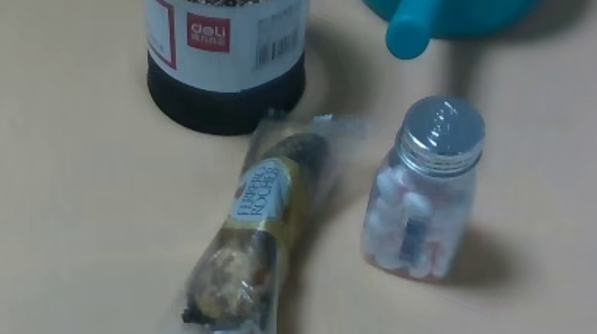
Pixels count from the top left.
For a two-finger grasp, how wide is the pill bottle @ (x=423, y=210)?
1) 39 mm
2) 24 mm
1)

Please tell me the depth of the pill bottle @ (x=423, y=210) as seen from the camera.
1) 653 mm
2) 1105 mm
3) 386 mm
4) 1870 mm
3)

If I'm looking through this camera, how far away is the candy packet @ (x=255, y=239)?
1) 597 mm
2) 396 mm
2)

